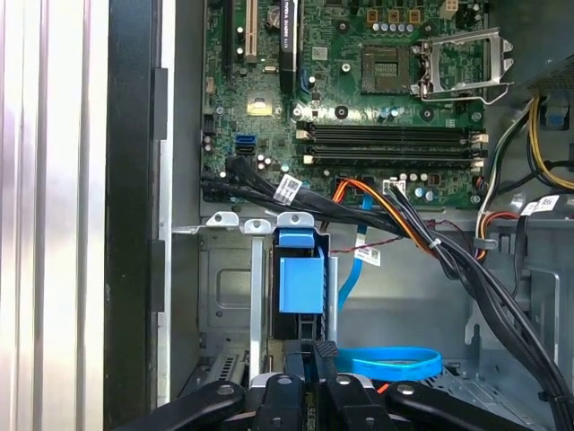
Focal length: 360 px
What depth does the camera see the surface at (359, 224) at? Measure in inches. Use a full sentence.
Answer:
The distance between the lens and the surface at (359, 224) is 10.2 inches.
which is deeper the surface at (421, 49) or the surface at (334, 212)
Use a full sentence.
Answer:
Of the surface at (421, 49) and the surface at (334, 212), the one sitting further away is the surface at (421, 49).
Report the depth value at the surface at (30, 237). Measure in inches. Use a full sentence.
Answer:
The picture puts the surface at (30, 237) at a depth of 12.8 inches.
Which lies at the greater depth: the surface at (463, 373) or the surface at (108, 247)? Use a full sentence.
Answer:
Out of the surface at (463, 373) and the surface at (108, 247), the one further from the camera is the surface at (463, 373).
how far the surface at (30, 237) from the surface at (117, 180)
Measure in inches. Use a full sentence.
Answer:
distance from the surface at (30, 237) to the surface at (117, 180) is roughly 9.5 inches
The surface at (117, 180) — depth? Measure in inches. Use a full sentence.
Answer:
Looking through the camera, the surface at (117, 180) is about 5.9 inches away.
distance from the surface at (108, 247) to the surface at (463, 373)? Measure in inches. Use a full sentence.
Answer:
In the real scene, the surface at (108, 247) and the surface at (463, 373) are separated by 12.4 inches, point to point.
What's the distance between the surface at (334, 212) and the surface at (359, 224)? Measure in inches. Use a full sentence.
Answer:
The distance of the surface at (334, 212) from the surface at (359, 224) is about 1.0 inches.
